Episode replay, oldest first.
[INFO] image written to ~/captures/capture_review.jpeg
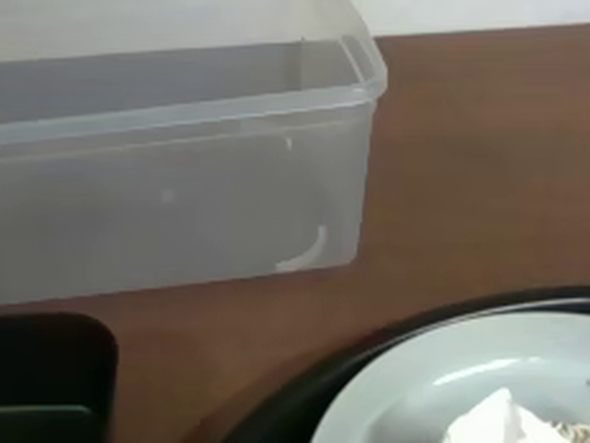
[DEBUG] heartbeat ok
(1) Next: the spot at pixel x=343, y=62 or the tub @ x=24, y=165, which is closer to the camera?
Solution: tub @ x=24, y=165
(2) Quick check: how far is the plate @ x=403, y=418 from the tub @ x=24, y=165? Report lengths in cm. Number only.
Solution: 17.2
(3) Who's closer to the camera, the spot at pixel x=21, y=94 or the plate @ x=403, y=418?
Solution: plate @ x=403, y=418
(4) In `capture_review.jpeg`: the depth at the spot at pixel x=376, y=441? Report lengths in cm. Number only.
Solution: 29.9
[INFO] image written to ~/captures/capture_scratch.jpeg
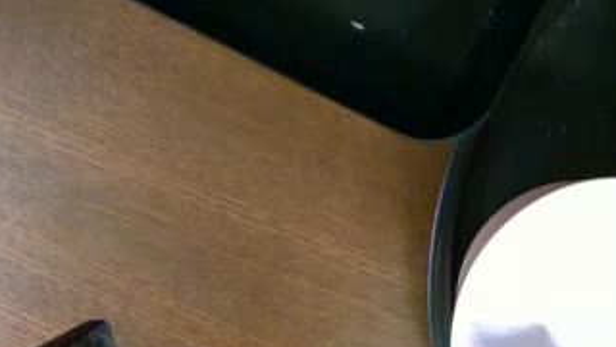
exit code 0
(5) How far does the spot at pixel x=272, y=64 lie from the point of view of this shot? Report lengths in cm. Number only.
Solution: 25.3
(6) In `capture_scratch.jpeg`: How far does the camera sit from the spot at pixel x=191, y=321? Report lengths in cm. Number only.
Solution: 28.4
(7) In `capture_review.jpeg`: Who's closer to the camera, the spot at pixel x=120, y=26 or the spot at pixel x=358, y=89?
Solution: spot at pixel x=358, y=89
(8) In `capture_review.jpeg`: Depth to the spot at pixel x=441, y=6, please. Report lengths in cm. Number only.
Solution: 61.6
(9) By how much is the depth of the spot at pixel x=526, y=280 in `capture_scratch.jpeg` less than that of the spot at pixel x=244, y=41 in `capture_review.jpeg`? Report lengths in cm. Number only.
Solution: 26.8
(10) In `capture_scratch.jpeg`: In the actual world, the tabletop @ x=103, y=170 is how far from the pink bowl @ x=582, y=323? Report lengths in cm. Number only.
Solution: 20.9
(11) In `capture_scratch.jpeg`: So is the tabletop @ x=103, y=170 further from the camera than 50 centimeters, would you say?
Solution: no
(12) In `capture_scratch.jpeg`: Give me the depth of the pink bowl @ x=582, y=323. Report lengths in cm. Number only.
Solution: 25.5
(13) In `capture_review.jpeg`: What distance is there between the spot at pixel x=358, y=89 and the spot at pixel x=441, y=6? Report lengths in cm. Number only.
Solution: 32.5
